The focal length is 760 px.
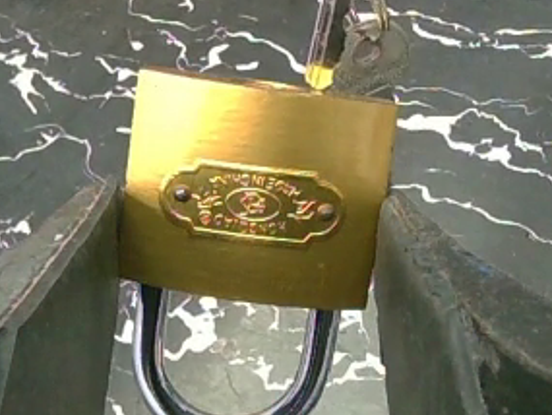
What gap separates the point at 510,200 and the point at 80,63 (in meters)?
0.236

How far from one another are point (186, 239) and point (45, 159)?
0.256m

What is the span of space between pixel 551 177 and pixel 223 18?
19.0cm

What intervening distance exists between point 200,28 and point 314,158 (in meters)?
0.288

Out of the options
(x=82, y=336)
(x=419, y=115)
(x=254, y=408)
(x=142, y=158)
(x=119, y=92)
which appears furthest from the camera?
(x=119, y=92)

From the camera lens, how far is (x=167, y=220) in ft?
0.450

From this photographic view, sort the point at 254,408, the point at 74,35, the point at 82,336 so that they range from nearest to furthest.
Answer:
the point at 82,336
the point at 254,408
the point at 74,35

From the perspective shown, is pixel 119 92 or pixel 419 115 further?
pixel 119 92

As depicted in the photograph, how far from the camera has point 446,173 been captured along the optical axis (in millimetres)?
325

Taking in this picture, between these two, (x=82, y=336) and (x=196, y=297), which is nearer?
(x=82, y=336)

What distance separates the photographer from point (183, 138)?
135 mm

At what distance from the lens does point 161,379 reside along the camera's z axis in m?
0.158

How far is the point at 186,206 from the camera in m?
0.136

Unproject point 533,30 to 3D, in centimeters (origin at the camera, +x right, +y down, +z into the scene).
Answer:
(12.3, -8.5, 35.9)

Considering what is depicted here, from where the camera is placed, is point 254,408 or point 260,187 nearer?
point 260,187

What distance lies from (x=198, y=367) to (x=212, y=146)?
18.1cm

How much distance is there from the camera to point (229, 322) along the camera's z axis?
306 millimetres

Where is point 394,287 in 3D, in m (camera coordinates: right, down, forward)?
(0.019, 0.013, 0.127)

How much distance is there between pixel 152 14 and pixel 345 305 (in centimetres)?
31.6

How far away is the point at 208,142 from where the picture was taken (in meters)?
0.134

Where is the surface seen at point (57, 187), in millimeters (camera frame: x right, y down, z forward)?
(-105, -10, 362)

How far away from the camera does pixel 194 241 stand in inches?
5.41

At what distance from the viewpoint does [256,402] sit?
0.943 ft
